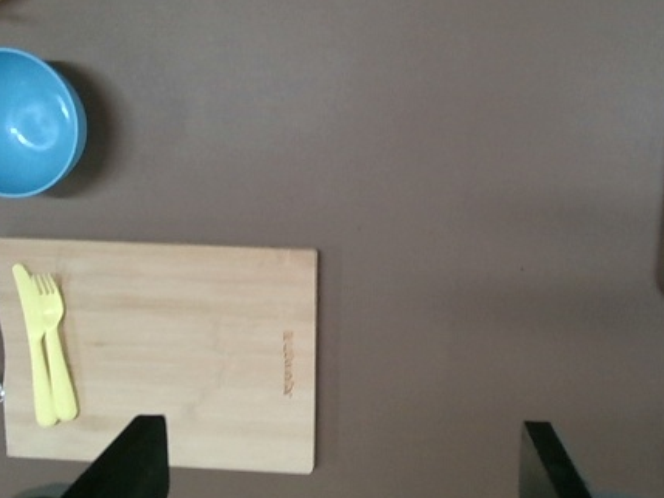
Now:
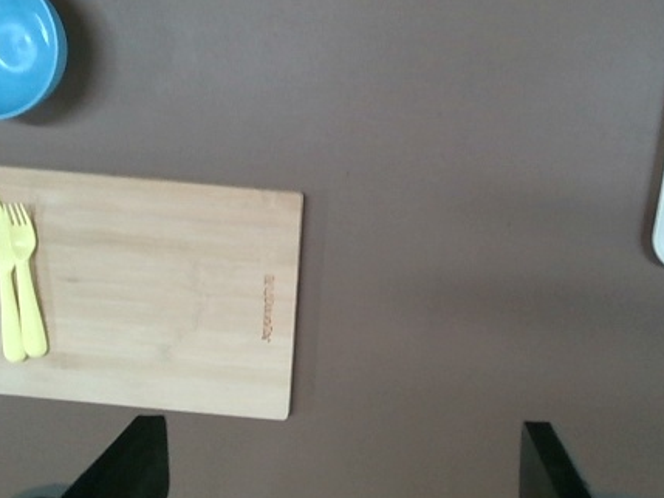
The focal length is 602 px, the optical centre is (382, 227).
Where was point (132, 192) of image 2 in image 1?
[152, 257]
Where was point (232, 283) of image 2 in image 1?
[253, 341]
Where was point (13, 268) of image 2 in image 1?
[42, 335]
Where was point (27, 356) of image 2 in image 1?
[58, 420]
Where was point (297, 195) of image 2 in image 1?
[311, 252]
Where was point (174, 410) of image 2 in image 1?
[201, 468]
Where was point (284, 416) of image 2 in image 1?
[308, 470]
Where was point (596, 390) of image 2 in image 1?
[621, 431]
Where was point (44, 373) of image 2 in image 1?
[75, 436]
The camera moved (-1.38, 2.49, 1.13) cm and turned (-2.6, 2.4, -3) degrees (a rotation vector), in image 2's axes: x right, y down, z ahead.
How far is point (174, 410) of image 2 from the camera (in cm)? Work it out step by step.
Match in image 1: (201, 468)
Lens distortion: small
Corrected for the turn = (201, 468) rotated by (2.6, -2.4, 3) degrees = (165, 430)
Shift in y = 430 - 410 = 20 px
Pixels from centre = 430 - 227 = 203 px
Depth = (focal length × move down - pixels from centre × move ahead) / shift = (602 × 2.49 - 203 × 1.13) / 20 = (1498.98 - 229.39) / 20 = 1269.59 / 20 = 63.5 cm
